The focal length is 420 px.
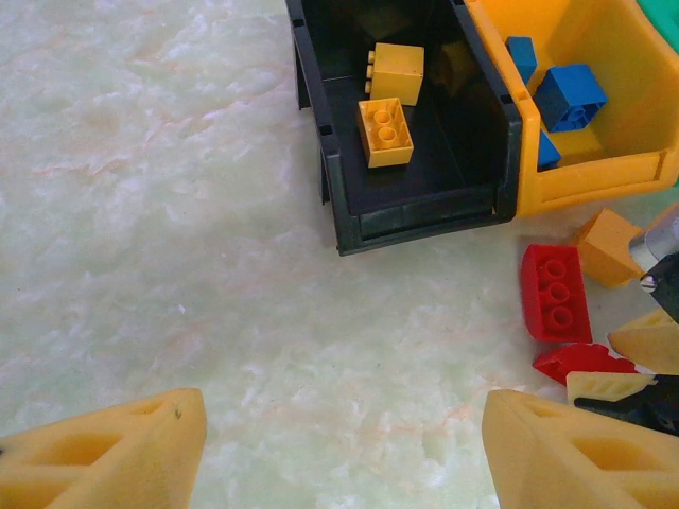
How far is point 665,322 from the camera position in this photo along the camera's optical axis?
0.693 ft

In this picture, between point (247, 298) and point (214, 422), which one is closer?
point (214, 422)

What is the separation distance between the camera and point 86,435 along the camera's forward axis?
72 mm

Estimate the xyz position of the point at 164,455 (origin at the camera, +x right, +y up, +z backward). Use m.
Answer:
(-0.032, -0.037, -0.075)

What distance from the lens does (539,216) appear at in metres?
0.310

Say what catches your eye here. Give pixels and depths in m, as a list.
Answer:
- orange bin [594,186]: 0.279 m
- black bin [424,217]: 0.266 m

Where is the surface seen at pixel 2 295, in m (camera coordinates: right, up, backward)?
(-0.224, -0.027, -0.274)

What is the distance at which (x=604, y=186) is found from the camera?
28.0 centimetres

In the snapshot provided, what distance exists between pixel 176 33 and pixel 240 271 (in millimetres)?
242

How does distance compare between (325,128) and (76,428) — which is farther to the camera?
(325,128)

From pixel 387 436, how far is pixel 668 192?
0.940 ft

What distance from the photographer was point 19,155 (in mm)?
318

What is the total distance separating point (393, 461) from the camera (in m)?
0.243

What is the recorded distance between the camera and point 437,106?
337 millimetres

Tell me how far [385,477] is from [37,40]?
0.449m

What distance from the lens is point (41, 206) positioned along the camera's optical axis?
0.301 m

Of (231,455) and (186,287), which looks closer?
(231,455)

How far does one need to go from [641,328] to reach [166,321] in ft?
0.919
